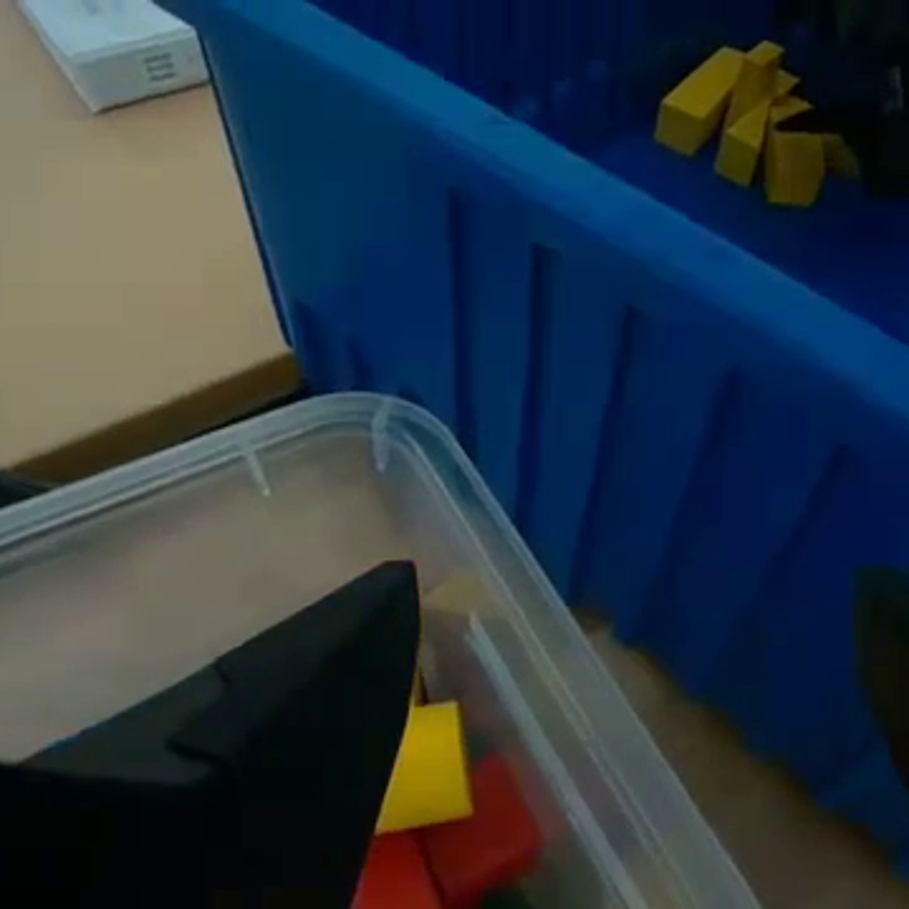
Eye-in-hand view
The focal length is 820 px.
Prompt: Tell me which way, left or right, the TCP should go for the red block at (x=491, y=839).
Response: left

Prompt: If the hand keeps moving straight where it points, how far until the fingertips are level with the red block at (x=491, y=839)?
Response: 8.2 cm

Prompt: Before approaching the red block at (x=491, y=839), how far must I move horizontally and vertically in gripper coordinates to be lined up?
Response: left by 3.3 cm, down by 12.2 cm

